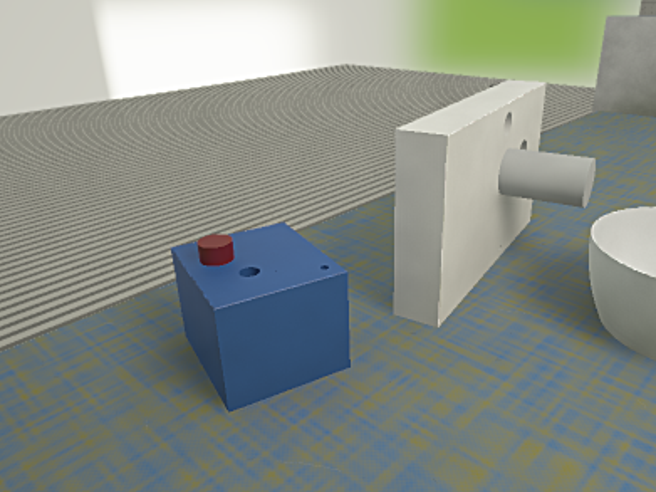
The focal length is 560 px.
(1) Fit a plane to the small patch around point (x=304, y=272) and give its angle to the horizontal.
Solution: 1°
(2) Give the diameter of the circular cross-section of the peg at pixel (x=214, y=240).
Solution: 0.018 metres
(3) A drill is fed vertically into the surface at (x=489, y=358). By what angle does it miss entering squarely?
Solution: 0°
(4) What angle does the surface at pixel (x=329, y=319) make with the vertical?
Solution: 0°
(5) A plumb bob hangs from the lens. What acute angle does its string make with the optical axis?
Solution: 66°
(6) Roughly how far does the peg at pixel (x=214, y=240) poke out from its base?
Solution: 0.011 metres
